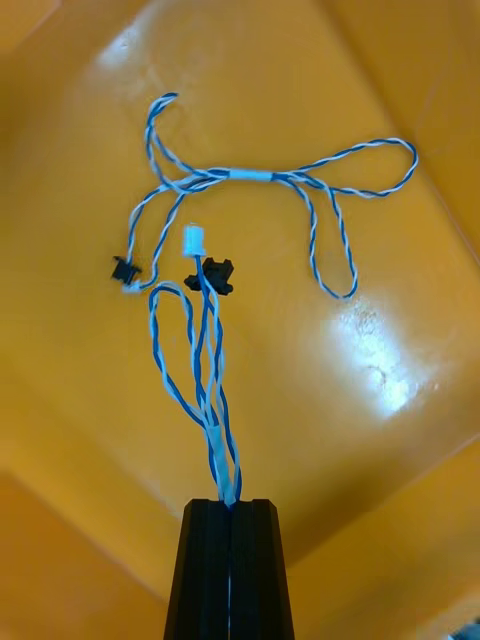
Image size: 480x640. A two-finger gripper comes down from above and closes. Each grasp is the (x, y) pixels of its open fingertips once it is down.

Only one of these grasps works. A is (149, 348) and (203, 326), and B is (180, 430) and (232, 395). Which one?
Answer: B

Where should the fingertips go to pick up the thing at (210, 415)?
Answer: [[182, 434], [236, 400]]

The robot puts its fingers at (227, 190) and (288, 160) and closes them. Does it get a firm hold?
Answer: No

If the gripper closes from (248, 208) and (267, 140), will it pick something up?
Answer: Yes

